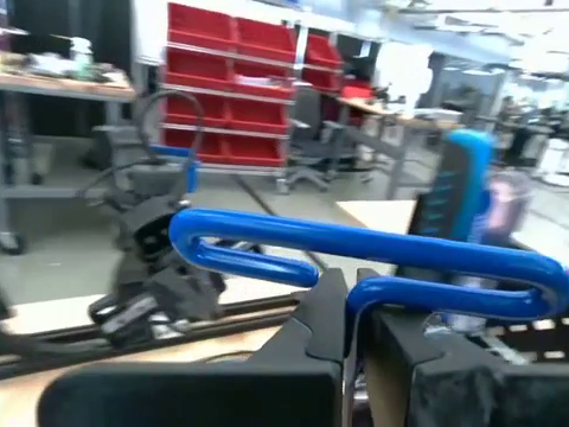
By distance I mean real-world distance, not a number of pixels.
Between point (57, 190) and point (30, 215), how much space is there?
592 mm

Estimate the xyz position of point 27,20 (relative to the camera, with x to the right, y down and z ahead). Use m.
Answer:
(-2.028, -1.527, 3.149)

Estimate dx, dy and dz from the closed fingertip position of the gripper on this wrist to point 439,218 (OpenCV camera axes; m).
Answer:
(0.090, -0.015, 0.151)

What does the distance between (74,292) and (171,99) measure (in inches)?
73.61

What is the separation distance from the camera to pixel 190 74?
325.1 cm

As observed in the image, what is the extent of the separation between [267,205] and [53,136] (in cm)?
174.9

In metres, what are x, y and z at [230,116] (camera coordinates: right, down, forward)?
(-0.480, -0.871, 3.487)

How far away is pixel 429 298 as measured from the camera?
0.244ft

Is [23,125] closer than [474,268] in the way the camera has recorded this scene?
No

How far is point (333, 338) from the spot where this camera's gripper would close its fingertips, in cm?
4.6

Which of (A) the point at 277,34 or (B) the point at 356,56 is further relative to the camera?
(B) the point at 356,56

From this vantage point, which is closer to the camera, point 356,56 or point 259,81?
point 259,81

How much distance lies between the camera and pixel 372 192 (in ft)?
13.787

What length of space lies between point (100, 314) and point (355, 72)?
15.123 ft

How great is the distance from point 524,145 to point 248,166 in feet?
12.074

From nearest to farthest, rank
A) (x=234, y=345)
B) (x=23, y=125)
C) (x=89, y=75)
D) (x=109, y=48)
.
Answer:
1. (x=234, y=345)
2. (x=89, y=75)
3. (x=23, y=125)
4. (x=109, y=48)

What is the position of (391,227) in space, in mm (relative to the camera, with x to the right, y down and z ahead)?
(411, 52, 1433)

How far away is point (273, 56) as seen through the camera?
341.1 cm

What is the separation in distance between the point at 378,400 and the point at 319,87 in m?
4.224

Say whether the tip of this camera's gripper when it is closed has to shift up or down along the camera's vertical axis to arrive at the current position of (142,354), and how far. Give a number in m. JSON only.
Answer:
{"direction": "down", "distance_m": 0.222}

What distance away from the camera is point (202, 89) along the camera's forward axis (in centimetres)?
328.7

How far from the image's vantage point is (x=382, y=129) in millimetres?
3760

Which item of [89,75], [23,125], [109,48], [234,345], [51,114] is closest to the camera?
[234,345]

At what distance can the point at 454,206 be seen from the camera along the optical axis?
24.8 cm

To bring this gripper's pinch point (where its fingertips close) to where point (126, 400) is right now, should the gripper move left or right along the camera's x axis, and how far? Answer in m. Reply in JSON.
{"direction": "left", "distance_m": 0.033}

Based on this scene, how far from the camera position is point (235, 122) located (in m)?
3.483

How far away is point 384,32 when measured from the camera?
4945 millimetres
